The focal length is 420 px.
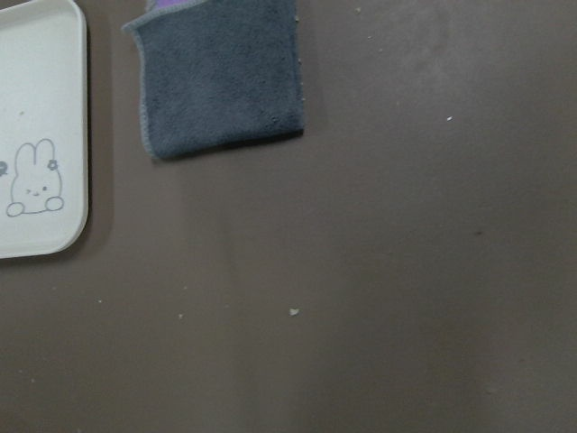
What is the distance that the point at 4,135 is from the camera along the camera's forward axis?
14.70 inches

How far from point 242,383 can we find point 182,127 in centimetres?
19.1

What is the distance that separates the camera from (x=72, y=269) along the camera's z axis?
33.9 cm

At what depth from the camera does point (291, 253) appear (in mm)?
292

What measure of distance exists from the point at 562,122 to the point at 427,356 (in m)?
0.166

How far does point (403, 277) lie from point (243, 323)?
0.115m

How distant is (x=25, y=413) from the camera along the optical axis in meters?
0.337

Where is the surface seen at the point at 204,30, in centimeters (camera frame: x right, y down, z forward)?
(-6.5, -14.1, 31.8)

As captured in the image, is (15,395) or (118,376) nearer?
(118,376)

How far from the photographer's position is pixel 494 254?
10.10 inches

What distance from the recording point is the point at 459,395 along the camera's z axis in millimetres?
254

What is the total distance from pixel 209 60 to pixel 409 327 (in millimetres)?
237

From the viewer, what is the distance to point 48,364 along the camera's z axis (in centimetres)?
33.6

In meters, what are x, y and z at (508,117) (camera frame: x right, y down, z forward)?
(0.138, -0.061, 0.263)

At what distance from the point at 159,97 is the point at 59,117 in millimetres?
104

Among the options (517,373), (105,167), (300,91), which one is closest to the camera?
(517,373)

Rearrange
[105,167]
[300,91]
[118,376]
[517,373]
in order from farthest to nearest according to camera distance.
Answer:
1. [105,167]
2. [118,376]
3. [300,91]
4. [517,373]

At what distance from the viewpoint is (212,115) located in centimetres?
30.8

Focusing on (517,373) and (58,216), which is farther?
(58,216)

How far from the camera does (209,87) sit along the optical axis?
31.1 centimetres

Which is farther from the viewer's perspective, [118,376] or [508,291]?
[118,376]

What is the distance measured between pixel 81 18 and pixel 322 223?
0.273m

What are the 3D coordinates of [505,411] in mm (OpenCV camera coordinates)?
(128, 116, 246)
